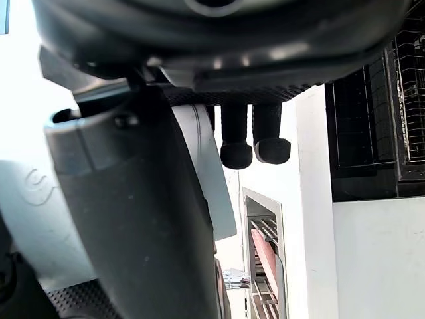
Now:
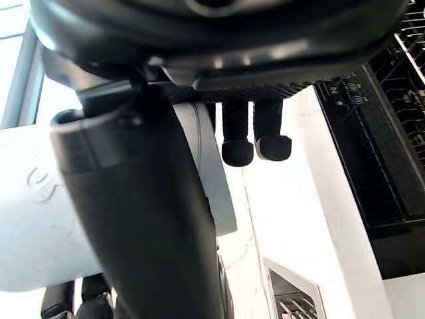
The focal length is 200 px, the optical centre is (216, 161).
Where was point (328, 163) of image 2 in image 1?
[310, 98]
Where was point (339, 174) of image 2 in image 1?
[318, 110]
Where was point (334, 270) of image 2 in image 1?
[295, 190]
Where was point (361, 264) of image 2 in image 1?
[316, 186]
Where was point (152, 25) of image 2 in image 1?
on the gripper
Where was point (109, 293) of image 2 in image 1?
hidden
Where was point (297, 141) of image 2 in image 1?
hidden
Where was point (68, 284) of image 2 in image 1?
hidden
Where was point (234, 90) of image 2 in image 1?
on the gripper
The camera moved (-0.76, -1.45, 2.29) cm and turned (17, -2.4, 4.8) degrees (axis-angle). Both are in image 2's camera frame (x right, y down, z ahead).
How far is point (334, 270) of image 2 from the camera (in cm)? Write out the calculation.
In image 1: (295, 190)
Lens distortion: small
Corrected for the turn = (295, 190) rotated by (-17, 2.4, -4.8) degrees = (318, 248)
Parallax in y = 248 - 270 = -22 px
Pixels from centre = 248 - 161 = 87 px
Depth = (focal length · move down - pixels from centre · move ahead) / parallax = (200 · (-1.45) - 87 · 2.29) / (-22) = (-290 - 199.23) / (-22) = -489.23 / (-22) = 22.2 cm
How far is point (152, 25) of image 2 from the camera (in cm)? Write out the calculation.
In image 1: it moves with the camera, so can't triangulate
Estimated depth ≈ 4.2 cm
